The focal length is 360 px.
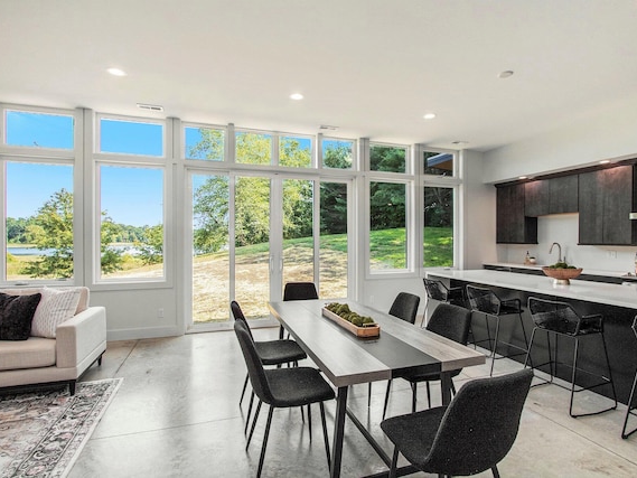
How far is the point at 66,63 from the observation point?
3.33 m

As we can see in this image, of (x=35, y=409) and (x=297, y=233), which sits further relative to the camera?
(x=297, y=233)

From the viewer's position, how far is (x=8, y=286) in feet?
14.7

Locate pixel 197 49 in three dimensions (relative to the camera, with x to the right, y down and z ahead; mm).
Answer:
(-1030, -1612, 3060)

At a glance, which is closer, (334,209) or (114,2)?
(114,2)

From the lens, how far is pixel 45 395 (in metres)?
3.08

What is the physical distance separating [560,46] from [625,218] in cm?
274

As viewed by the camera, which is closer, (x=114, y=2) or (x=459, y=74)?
(x=114, y=2)

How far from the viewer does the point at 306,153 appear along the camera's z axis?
5594 mm

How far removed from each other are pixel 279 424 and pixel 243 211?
3.32 m

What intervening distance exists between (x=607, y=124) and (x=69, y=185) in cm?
686

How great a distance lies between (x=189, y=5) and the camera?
2.49 metres

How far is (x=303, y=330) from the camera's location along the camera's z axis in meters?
2.36

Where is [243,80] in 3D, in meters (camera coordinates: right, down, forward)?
(-0.76, -1.62, 3.64)

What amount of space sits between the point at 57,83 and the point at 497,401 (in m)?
4.74

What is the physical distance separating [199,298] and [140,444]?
2.88 metres

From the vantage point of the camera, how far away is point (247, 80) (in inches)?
143

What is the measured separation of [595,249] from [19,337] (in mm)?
6834

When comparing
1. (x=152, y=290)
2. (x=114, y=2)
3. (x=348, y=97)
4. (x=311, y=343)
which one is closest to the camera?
(x=311, y=343)

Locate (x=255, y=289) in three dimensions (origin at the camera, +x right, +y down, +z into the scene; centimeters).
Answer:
(-93, 75, 533)

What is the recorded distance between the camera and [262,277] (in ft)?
17.6

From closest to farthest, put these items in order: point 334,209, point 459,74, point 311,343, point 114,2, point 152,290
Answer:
1. point 311,343
2. point 114,2
3. point 459,74
4. point 152,290
5. point 334,209

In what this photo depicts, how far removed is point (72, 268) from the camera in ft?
15.3
